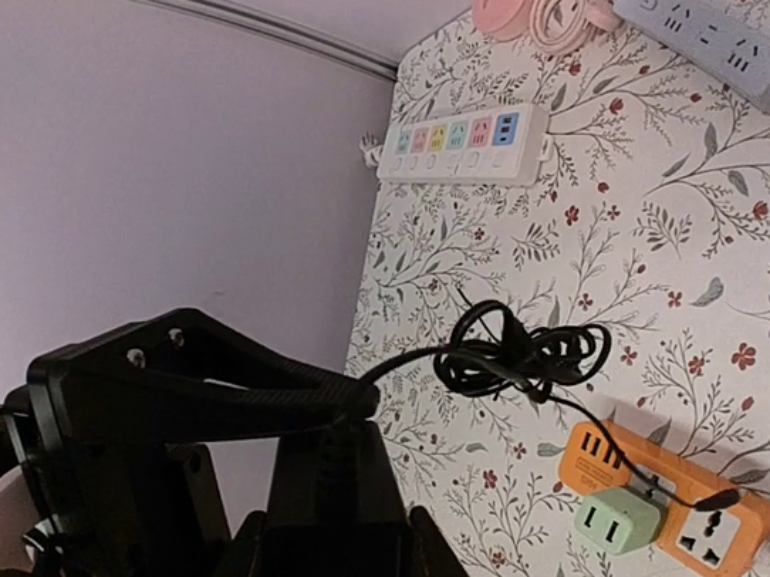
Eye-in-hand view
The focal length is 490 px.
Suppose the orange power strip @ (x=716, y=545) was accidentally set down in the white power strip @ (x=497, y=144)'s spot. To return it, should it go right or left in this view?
Right
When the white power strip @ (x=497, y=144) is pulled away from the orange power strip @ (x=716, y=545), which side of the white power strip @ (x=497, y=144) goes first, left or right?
Left
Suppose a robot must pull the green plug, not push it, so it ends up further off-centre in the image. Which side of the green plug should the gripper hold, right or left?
Right
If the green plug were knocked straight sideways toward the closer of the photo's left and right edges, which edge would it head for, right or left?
Right
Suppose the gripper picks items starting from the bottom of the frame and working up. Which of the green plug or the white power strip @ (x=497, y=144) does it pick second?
The white power strip
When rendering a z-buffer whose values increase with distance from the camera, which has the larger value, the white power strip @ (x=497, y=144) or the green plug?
The white power strip
